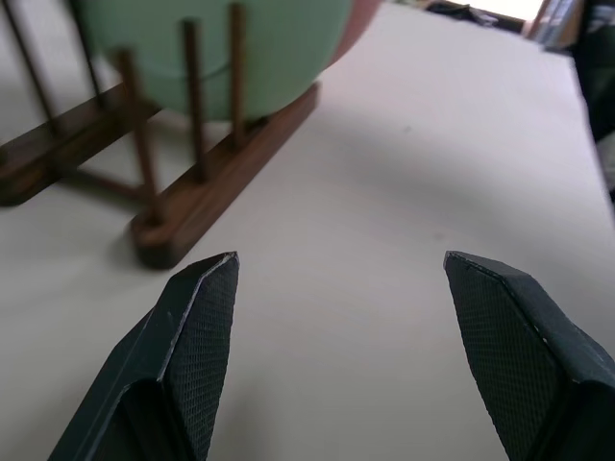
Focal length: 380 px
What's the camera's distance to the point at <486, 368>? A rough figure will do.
3 inches
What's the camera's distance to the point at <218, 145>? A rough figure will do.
9 inches
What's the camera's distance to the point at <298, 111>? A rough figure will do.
12 inches
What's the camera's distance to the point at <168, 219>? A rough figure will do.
7 inches
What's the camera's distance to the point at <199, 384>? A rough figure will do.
3 inches
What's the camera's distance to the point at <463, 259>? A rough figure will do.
4 inches
